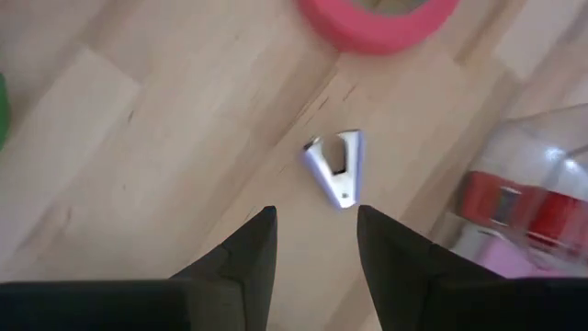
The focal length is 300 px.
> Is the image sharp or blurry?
Somewhat blurry
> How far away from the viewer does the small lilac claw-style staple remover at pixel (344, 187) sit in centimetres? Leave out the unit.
21.1
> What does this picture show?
A black two-fingered gripper is over a light wooden surface with a small V-shaped lilac-grey object between its fingertips and the pinkish-red ring at the top.
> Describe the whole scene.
A light wooden surface is seen from above, with two black gripper fingers reaching in from the bottom edge. A small V-shaped lilac-grey object lies near the middle, and part of a pinkish-red ring shows at the top. On the right are a clear plastic container with something red and a pink item, and a bit of something green shows at the left edge.
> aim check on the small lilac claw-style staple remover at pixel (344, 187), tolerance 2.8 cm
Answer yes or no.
No
